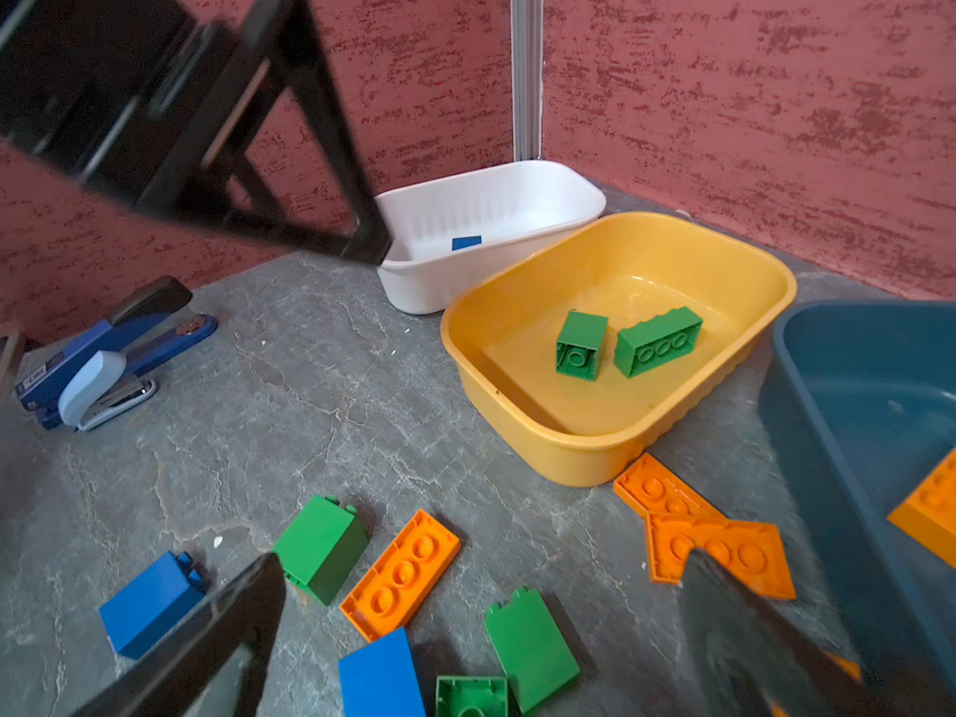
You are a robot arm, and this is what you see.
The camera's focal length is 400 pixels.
If an object at the centre and the green brick at (320,546) were listed from right to left, would the green brick at (320,546) be listed after or before the centre object?
A: after B: before
A
Measuring the blue brick at (376,673)'s sideways offset from the gripper along the camera's left-to-right axis, is it positive or negative?
A: positive B: negative
B
